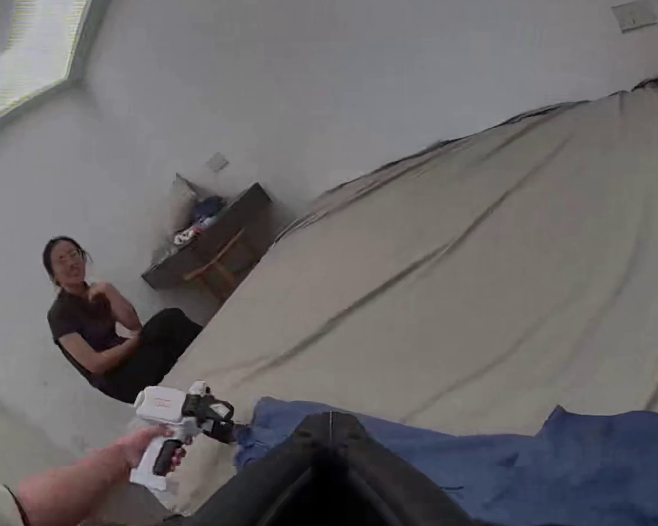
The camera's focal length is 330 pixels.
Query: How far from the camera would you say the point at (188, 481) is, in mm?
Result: 546 millimetres
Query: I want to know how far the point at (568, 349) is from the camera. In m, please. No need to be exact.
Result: 0.35 metres
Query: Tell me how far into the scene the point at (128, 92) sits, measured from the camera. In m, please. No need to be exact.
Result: 1.78 metres
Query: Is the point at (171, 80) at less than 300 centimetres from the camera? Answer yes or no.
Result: Yes
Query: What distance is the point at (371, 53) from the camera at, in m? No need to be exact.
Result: 1.15 metres
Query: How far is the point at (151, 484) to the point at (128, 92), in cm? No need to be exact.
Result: 231 centimetres
